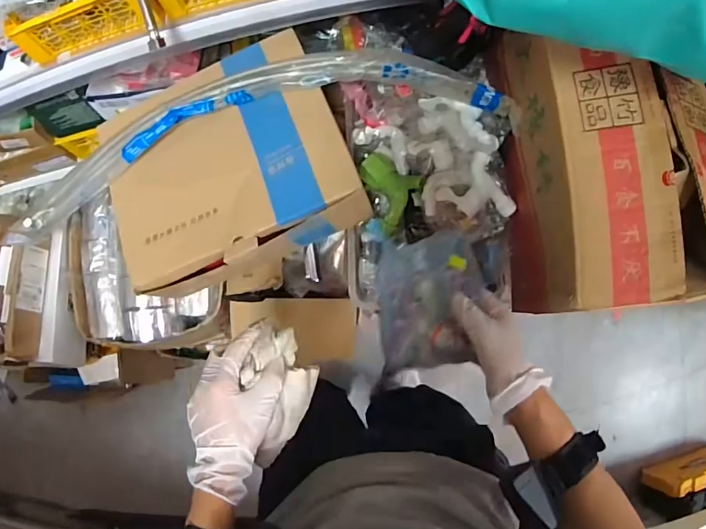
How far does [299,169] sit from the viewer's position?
0.602 meters

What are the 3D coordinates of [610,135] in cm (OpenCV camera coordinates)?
(26.2, -12.1, 42.3)

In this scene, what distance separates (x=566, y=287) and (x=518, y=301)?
0.183 m

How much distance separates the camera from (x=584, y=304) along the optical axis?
42.4 centimetres

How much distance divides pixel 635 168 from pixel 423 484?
1.151 ft

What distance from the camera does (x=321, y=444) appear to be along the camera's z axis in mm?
1211

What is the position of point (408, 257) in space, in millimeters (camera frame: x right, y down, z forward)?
(60, -7, 522)

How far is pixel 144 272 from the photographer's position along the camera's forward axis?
61.6 cm

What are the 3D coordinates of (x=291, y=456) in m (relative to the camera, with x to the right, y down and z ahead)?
(-0.143, 0.505, 1.198)

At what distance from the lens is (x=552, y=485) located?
0.363 meters

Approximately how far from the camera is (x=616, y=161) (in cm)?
41.9

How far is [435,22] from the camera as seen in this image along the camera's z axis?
0.666 m

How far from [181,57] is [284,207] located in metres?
0.340

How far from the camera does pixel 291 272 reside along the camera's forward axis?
763 mm

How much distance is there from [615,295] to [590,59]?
23.9 cm

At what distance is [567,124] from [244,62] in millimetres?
443

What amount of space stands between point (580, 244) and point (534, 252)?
0.443 ft

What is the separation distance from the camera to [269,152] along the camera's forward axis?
61.3 centimetres
